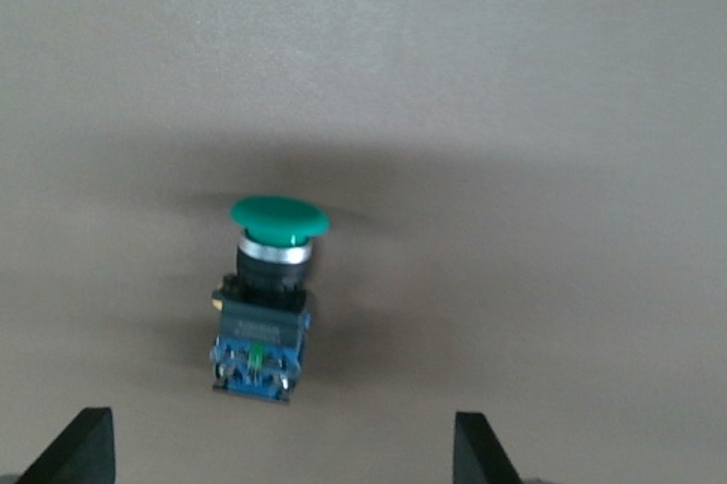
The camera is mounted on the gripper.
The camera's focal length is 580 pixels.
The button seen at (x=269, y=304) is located 7 cm from the end effector's fingertips.
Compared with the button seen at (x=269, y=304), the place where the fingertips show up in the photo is lower.
